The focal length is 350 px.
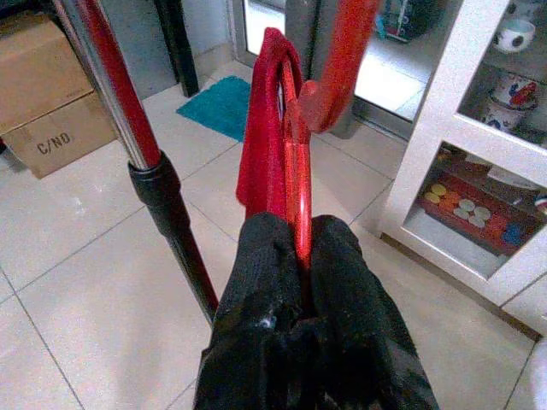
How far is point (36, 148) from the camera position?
3.585 ft

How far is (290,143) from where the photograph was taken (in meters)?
0.106

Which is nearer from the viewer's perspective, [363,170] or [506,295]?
[506,295]

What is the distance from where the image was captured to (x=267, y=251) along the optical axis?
0.236 ft

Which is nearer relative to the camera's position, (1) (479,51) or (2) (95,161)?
(1) (479,51)

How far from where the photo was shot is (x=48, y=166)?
114.7cm

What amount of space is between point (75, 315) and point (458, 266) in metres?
0.961

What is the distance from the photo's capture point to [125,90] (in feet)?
0.599

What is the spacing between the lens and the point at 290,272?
70 millimetres

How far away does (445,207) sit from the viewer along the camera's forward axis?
0.881 metres

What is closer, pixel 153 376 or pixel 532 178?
pixel 532 178

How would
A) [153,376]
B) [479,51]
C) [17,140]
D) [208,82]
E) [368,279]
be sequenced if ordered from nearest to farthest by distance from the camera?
[368,279]
[479,51]
[153,376]
[17,140]
[208,82]

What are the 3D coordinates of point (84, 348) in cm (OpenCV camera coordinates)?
(-46.0, 35.7, 83.0)

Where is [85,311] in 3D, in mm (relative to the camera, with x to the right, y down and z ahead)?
(-484, 285, 882)

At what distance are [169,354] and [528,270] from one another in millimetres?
804

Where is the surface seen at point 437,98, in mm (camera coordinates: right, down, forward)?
(291, -183, 620)

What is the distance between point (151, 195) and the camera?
0.768ft

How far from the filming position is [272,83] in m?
0.126

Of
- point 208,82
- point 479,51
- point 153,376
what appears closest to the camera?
point 479,51

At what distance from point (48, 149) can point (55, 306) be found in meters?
0.521

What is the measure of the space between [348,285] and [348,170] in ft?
3.525

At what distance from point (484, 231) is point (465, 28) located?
0.504m

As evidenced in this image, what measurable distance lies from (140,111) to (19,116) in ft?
3.534
